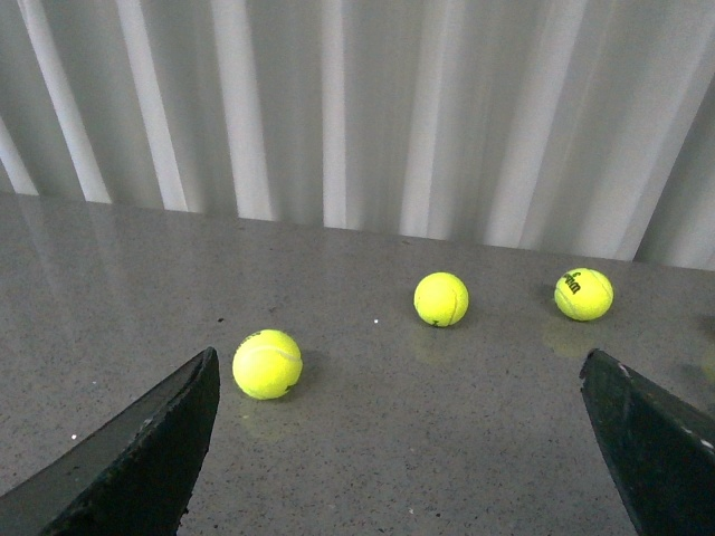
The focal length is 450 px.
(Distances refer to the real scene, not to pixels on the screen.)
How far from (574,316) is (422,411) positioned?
0.265 metres

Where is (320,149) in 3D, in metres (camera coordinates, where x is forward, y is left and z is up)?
(0.717, 0.059, 0.202)

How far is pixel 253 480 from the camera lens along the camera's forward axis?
14.61 inches

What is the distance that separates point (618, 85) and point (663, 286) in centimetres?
30.5

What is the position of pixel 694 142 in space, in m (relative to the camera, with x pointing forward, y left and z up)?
(0.644, -0.492, 0.193)

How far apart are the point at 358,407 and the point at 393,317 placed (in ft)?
0.507

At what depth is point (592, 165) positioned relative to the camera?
0.673m

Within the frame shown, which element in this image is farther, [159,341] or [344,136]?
[344,136]

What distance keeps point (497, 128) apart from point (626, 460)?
64.9 centimetres

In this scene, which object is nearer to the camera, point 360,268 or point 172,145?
point 360,268

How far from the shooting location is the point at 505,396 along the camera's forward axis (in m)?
0.463

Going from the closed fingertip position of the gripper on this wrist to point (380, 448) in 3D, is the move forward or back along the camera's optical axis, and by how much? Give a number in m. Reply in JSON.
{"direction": "forward", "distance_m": 0.301}

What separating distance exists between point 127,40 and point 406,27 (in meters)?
0.410

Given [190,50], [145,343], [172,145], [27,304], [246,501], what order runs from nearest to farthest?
[246,501], [145,343], [27,304], [190,50], [172,145]

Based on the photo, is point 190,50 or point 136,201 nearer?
point 190,50

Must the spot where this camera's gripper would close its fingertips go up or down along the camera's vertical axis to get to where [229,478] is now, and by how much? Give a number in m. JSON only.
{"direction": "down", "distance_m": 0.149}

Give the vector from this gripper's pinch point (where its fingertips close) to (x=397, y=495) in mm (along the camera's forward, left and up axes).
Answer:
(263, -24, -160)

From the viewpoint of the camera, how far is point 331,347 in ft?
1.695

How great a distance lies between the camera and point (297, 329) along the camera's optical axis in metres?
0.542

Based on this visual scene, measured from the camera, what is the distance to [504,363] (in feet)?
1.662

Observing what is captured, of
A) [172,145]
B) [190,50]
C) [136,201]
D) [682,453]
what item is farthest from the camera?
[136,201]

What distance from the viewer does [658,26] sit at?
56.6cm

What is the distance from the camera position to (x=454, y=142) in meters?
0.675

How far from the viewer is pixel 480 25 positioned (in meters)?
0.591

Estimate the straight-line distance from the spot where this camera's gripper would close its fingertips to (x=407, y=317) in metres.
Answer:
0.473

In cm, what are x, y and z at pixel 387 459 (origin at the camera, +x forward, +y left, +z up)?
(39.4, -2.7, -16.4)

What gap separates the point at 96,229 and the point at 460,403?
0.653 meters
